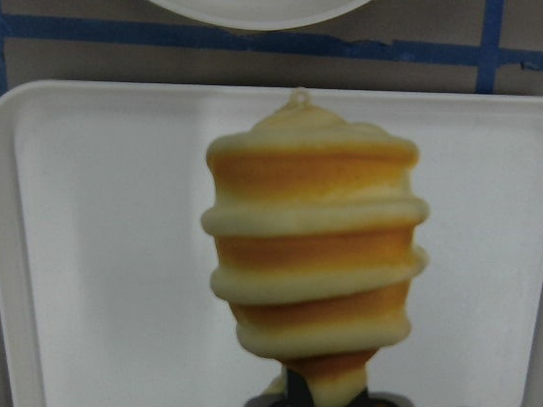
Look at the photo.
> Checking: how far is the surface at [80, 322] from the bread located at [314, 250]? Answer in a sentence.
Taking depth into account, the surface at [80, 322] and the bread located at [314, 250] are 17.7 cm apart.
> Distance of the tray located at [90, 271] from the lens? Tell me briefly.
The tray located at [90, 271] sits 23.5 cm from the camera.
> What is the distance between the tray located at [90, 271] and the surface at [51, 291], measured point to point? Answer in a sentence.
The Euclidean distance from the tray located at [90, 271] to the surface at [51, 291] measures 2.3 cm.
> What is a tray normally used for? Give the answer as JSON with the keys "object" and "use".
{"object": "tray", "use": "holding or carrying items"}
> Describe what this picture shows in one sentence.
A gripper holds a spiral-shaped, cream and golden-brown object that looks like a bread roll or pastry above a white tray, with blue tape on the surface behind it.
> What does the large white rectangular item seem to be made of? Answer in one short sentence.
It seems to be made of plastic.
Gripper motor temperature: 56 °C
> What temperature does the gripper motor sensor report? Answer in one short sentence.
The gripper motor temperature is 56 °C.
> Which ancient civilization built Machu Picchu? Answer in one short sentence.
Machu Picchu was built by the Inca.
